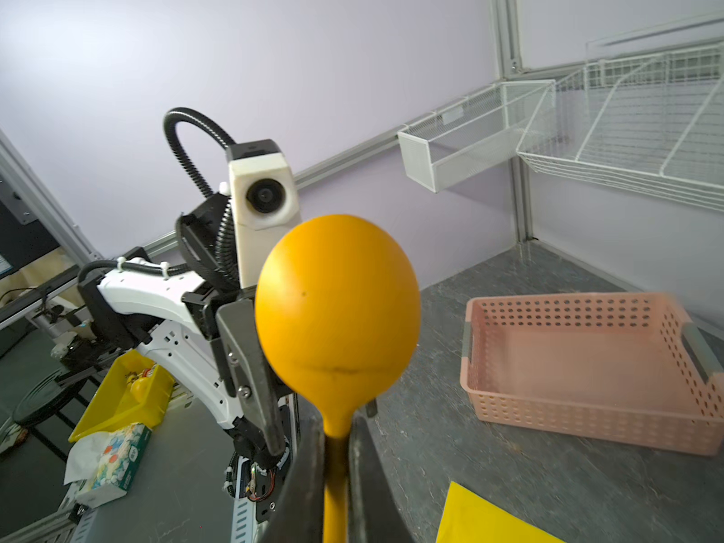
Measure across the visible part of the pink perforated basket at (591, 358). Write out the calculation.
Actual size ≈ 22.9 cm
Edge pixels: (596, 438), (617, 292)
Apparent size = √((617 - 596)² + (438 - 292)²) = 148 px
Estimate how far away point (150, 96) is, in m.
0.607
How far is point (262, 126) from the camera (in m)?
0.663
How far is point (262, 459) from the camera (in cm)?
52.3
